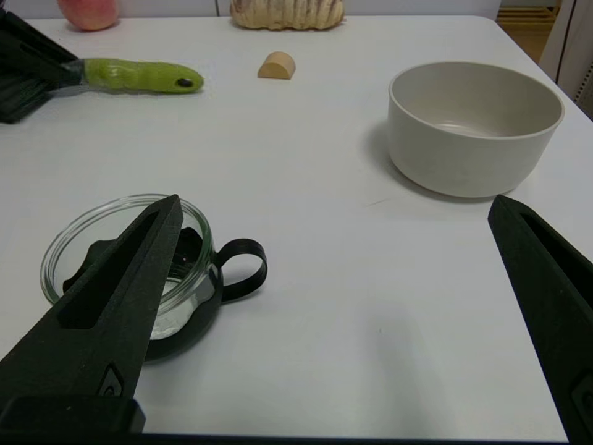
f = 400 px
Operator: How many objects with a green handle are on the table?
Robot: One
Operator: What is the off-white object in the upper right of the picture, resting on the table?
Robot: A bowl
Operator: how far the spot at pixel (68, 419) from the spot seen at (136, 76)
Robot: 42.5 cm
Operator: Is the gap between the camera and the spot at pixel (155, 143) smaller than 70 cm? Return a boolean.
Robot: true
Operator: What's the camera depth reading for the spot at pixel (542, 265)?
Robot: 9.7 cm
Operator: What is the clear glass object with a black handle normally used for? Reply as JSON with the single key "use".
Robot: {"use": "holding drinks"}
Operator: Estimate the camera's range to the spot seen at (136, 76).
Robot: 41.9 cm
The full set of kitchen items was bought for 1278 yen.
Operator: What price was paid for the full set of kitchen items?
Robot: 1278 yen
